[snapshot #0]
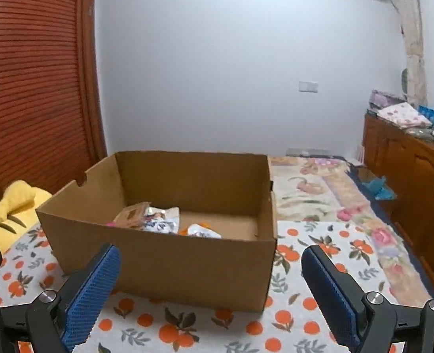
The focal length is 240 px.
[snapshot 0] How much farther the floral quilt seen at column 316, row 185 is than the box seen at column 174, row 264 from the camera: 0.90 metres.
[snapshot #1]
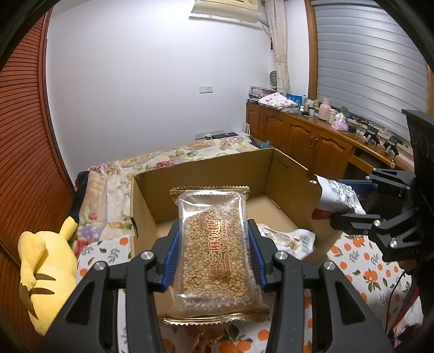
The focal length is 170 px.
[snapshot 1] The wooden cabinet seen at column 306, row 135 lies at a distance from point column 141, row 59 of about 1.85 metres.
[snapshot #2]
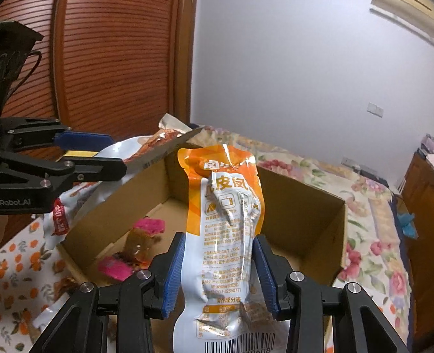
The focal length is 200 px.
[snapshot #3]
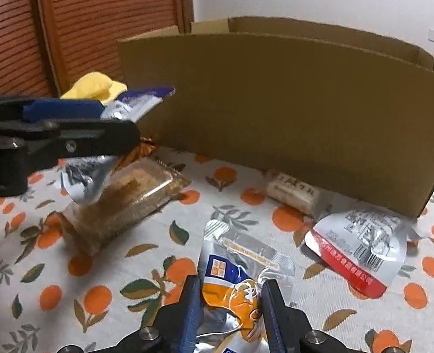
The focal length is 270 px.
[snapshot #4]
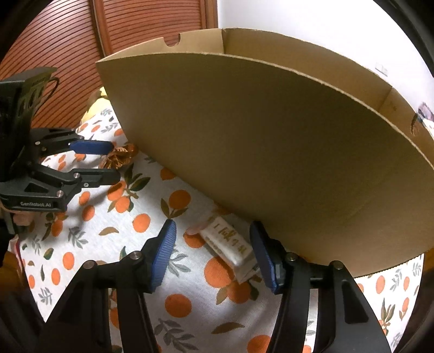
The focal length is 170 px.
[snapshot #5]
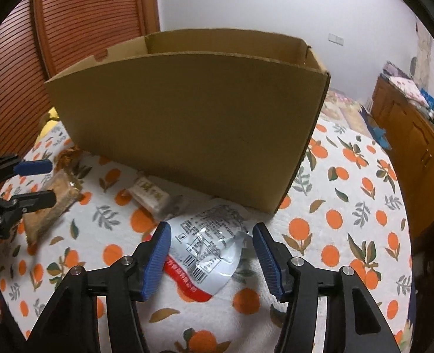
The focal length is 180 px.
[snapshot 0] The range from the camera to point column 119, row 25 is 1.80 metres.
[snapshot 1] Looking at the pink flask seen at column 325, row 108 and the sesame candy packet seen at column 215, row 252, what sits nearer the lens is the sesame candy packet.
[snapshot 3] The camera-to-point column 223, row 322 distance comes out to 0.10 metres.
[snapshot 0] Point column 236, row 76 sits 1.92 metres from the camera.
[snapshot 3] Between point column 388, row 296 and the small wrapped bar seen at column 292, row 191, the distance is 0.10 metres.
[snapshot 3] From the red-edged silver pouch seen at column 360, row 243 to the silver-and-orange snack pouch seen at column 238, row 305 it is 0.10 metres.
